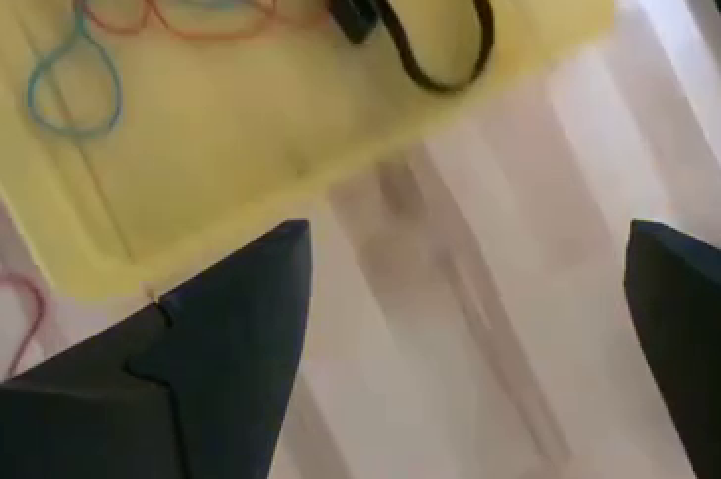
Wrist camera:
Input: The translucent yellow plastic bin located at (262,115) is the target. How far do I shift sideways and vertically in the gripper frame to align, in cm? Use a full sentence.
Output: The alignment correction needed for the translucent yellow plastic bin located at (262,115) in the tool frame is 8.5 cm to the left and 3.6 cm down.
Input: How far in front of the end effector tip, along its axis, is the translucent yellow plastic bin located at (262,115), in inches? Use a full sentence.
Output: The approach depth from the fingertips to the translucent yellow plastic bin located at (262,115) is about 7.5 in.
